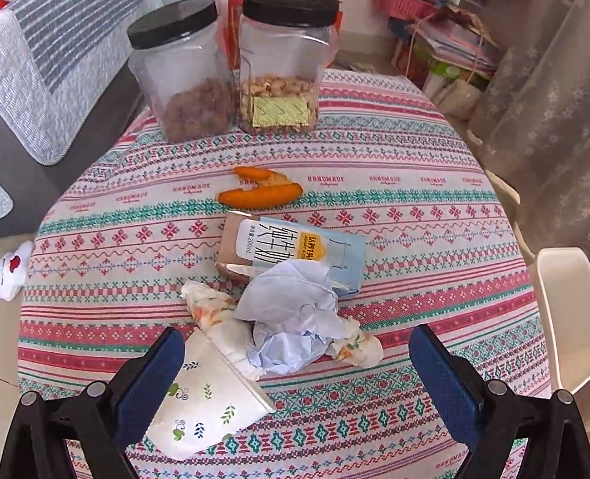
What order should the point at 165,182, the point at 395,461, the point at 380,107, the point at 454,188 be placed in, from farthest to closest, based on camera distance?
1. the point at 380,107
2. the point at 454,188
3. the point at 165,182
4. the point at 395,461

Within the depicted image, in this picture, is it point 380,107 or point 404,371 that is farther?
point 380,107

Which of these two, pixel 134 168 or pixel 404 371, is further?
pixel 134 168

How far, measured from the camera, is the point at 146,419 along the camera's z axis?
0.068 m

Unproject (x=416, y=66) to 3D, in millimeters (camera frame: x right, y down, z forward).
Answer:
(431, -628, 798)

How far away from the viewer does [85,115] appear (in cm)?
40.4

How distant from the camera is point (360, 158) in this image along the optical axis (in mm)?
313

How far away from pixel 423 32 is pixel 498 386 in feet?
3.195

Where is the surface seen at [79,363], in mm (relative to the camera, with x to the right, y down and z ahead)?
(-198, 110, 180)

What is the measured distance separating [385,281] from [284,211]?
11.9 cm

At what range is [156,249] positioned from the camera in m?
0.241

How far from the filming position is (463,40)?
0.588m

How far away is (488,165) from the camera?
69.0 cm

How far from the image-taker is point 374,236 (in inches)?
10.63

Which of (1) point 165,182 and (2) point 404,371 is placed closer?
(2) point 404,371

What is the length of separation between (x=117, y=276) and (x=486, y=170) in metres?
0.944

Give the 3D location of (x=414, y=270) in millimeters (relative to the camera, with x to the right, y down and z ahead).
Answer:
(118, 30, 258)

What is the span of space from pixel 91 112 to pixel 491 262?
0.739 metres

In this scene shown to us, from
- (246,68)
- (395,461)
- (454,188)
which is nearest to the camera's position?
(395,461)

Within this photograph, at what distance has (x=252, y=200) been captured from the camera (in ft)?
0.866

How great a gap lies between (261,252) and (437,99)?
93.7cm

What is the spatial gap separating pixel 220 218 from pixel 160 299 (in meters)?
0.096

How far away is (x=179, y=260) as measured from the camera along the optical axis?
0.784 ft
